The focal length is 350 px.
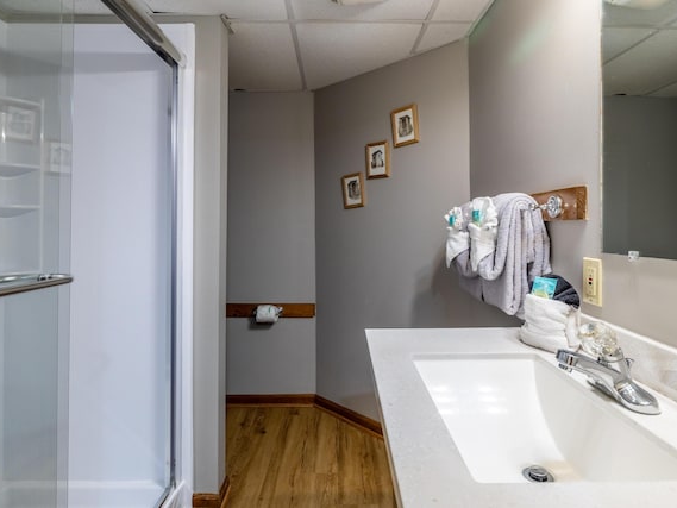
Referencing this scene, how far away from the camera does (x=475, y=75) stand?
169 cm

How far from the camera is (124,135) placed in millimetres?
1554

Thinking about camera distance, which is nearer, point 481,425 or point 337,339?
point 481,425

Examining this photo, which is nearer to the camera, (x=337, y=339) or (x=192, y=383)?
(x=192, y=383)

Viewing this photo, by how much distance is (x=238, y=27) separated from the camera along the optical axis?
5.41ft

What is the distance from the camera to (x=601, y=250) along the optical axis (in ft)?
3.01

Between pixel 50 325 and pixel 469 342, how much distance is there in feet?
5.20

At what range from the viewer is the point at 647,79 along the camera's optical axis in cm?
79

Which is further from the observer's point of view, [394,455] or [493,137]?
[493,137]

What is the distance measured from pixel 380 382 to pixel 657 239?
65cm

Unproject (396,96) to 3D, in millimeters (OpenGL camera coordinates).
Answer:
(330, 898, -1996)

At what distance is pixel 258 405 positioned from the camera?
244cm

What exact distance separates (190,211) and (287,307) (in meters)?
1.12

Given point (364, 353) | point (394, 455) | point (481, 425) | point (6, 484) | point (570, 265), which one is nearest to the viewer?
point (394, 455)

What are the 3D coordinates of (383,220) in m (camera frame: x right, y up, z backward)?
(0.26, 0.20, -2.07)

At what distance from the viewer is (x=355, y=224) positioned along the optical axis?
220 cm

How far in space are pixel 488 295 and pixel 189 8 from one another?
1716 mm

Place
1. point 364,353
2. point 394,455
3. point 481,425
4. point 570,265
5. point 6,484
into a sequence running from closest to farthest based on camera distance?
point 394,455 < point 481,425 < point 570,265 < point 6,484 < point 364,353

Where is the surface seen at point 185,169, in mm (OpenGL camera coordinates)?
(-690, 378, -1526)

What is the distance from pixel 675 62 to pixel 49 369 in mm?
2161

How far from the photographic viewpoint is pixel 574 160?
102 centimetres

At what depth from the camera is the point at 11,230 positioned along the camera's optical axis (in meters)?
1.23

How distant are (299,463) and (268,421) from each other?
48 cm
